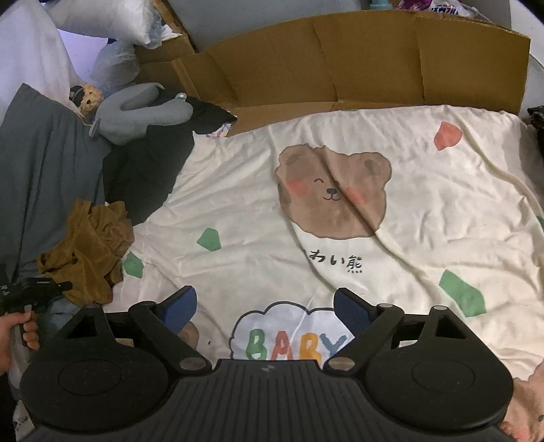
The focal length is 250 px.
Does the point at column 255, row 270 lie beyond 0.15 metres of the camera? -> yep
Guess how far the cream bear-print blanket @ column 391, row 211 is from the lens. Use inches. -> I'd say 12.6 inches.
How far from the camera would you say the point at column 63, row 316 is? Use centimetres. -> Maybe 37.3 centimetres.
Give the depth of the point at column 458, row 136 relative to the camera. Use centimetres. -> The camera is 32.6 centimetres from the point at column 458, row 136.
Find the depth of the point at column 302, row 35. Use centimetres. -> That's 40.5 centimetres.
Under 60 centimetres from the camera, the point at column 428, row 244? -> yep
